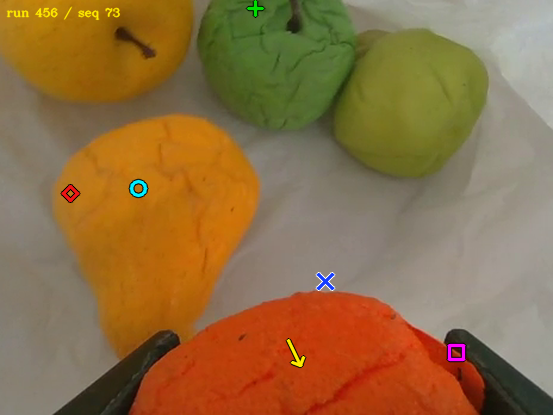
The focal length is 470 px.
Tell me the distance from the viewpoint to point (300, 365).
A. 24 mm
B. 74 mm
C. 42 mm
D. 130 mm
B
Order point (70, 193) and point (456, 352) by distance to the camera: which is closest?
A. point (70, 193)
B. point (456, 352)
B
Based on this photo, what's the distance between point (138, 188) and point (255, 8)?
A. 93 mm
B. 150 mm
A
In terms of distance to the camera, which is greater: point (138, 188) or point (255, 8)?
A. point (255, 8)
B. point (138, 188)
A
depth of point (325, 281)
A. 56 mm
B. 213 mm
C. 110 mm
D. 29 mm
B
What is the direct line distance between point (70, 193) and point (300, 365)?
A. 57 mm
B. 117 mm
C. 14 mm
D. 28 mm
B
